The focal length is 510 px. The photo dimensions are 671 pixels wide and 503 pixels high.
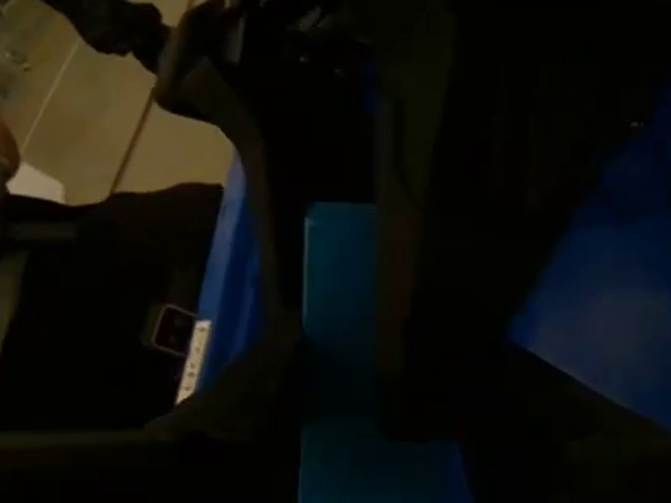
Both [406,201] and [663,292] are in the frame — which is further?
[663,292]

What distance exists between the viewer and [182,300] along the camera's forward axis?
525 mm

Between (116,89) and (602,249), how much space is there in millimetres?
3089

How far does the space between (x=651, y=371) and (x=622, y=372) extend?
14mm

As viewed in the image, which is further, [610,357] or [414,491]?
[610,357]

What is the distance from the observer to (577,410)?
0.215ft

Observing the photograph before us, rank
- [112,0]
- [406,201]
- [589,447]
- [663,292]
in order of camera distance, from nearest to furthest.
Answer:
[589,447]
[406,201]
[663,292]
[112,0]

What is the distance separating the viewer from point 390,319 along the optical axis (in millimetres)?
84

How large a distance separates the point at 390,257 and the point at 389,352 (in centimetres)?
1.7

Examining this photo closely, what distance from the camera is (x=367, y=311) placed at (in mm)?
98

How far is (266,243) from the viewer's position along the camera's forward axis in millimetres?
125

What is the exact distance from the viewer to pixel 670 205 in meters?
0.303

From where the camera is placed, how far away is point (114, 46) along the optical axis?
75.8 cm

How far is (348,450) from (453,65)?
72mm

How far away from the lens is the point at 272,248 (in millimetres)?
123

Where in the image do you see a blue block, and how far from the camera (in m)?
(349, 325), 0.099 m

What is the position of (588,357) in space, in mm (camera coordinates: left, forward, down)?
(-146, 296, 61)

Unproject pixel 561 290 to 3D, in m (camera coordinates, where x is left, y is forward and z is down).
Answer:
(-0.141, 0.321, 0.025)
